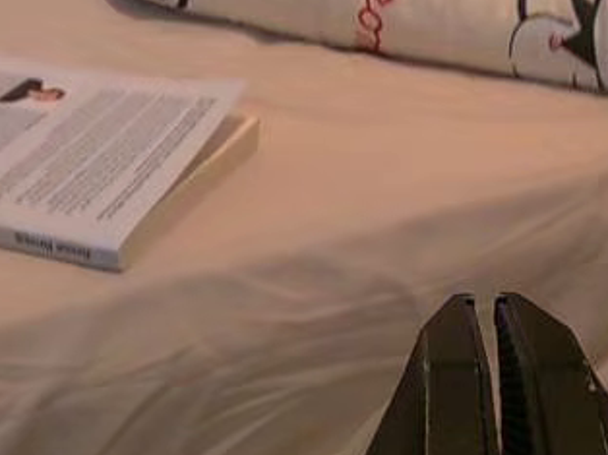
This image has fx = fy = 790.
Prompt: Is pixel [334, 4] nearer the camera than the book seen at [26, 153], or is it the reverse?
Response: book seen at [26, 153]

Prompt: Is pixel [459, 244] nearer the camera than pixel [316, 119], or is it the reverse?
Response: pixel [459, 244]

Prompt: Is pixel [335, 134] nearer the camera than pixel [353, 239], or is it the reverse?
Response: pixel [353, 239]

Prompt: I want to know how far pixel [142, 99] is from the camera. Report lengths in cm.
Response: 47.8

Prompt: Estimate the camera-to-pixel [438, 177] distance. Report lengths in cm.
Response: 45.5

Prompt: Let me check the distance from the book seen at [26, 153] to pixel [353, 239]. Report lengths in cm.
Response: 17.9

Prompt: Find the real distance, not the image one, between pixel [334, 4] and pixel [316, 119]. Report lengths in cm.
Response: 15.1

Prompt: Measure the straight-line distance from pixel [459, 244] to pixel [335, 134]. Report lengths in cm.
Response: 11.6

